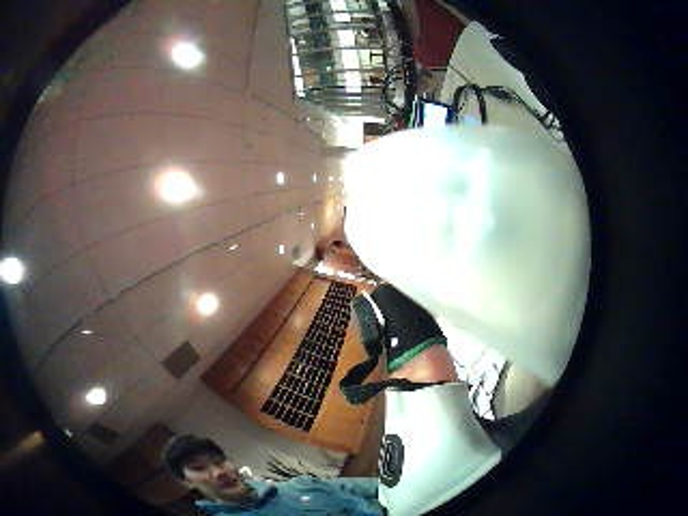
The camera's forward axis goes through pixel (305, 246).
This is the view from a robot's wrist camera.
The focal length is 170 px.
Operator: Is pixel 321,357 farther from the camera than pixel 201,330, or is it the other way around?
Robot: Pixel 321,357
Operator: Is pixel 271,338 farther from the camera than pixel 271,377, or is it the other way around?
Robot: Pixel 271,338
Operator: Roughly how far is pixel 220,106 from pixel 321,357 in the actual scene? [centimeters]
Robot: 443 centimeters
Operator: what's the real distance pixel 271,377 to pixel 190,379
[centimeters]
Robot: 146 centimeters
